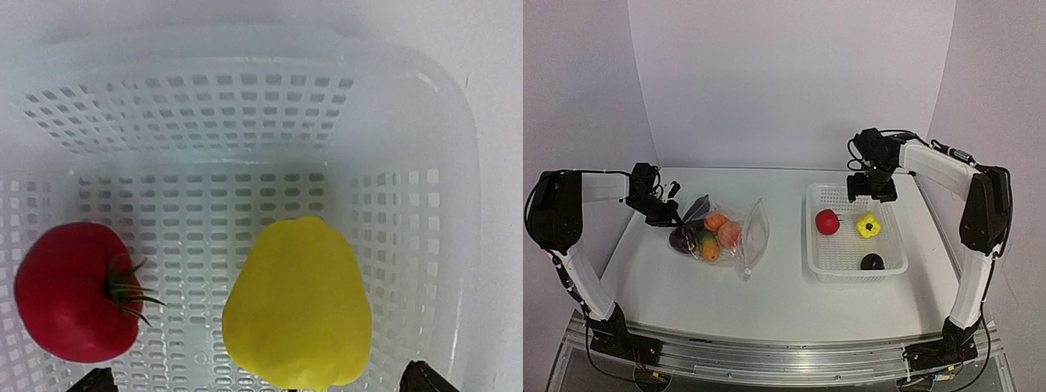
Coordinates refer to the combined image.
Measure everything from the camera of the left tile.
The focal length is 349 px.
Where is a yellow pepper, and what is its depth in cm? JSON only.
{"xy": [297, 305], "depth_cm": 16.2}
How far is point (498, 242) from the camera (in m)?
0.237
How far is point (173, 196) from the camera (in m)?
0.225
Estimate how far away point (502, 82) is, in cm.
23.2
